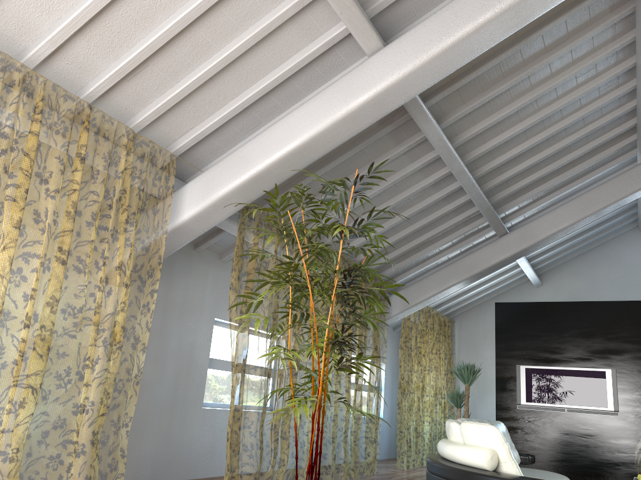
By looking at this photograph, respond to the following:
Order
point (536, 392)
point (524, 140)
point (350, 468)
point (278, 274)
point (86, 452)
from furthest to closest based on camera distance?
point (350, 468), point (536, 392), point (86, 452), point (524, 140), point (278, 274)

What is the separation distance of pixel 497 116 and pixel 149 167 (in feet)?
18.4

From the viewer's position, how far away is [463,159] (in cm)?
597

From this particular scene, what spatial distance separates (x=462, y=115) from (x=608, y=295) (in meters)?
6.11

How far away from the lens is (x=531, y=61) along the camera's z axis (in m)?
4.98

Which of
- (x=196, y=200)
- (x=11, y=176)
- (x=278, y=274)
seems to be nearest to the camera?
(x=278, y=274)

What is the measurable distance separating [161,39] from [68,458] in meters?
6.18

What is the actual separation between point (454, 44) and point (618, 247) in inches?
303

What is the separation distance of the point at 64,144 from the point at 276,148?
6.25 m

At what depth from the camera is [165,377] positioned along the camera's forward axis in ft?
17.2

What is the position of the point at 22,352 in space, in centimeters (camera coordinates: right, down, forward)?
(-698, 264, 1299)

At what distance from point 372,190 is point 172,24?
118 inches

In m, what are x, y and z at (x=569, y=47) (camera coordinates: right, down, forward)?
(2.20, -1.70, 4.89)

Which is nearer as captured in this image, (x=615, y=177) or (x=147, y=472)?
(x=147, y=472)

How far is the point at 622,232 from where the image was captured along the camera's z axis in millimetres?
9744

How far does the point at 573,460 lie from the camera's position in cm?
774

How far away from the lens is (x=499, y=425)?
212 inches

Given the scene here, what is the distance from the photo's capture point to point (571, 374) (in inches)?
315

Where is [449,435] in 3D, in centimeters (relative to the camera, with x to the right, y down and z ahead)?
(91, 139, 392)

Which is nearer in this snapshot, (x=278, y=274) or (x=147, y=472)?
(x=278, y=274)

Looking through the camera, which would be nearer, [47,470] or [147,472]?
[147,472]

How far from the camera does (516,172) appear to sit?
258 inches

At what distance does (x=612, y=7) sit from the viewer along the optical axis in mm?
4717
